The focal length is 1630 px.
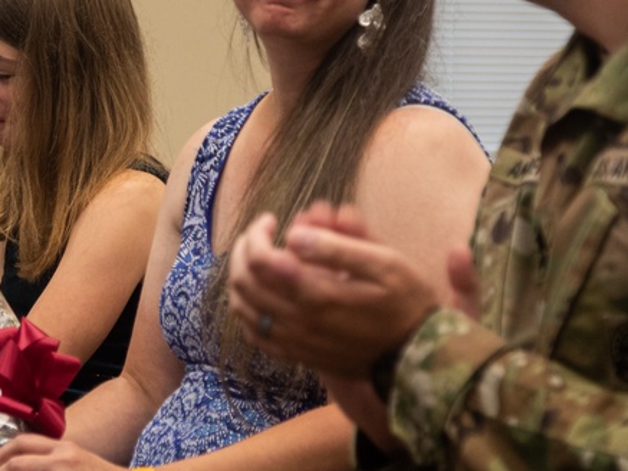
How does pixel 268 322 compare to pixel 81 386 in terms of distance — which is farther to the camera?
pixel 81 386

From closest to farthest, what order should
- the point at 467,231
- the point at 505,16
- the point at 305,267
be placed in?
the point at 305,267, the point at 467,231, the point at 505,16

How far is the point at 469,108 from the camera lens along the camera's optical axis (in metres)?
5.48

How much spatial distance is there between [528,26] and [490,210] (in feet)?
13.8

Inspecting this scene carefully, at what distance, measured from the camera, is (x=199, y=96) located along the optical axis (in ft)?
15.6

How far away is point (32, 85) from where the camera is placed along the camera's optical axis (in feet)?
8.40

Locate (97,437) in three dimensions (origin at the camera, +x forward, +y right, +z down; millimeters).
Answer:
(2235, -297, 276)

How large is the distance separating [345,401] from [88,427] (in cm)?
104

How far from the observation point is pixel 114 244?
96.0 inches

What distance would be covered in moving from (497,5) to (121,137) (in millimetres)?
3083

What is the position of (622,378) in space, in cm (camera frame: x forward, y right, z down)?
(117, 22, 10)

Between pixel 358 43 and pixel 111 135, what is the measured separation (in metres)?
0.63

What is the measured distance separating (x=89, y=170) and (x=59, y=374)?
26.2 inches

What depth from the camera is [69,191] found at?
254 centimetres

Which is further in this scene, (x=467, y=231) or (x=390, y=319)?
(x=467, y=231)

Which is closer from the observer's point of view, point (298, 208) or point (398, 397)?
point (398, 397)

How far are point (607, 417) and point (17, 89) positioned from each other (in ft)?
5.42

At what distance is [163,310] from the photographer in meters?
2.12

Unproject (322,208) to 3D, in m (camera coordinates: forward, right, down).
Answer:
(1.12, 0.01, -0.02)

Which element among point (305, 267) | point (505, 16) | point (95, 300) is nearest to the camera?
point (305, 267)

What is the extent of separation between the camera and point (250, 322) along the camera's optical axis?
3.79 feet

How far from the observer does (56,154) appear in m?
2.56

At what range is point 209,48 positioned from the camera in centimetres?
471
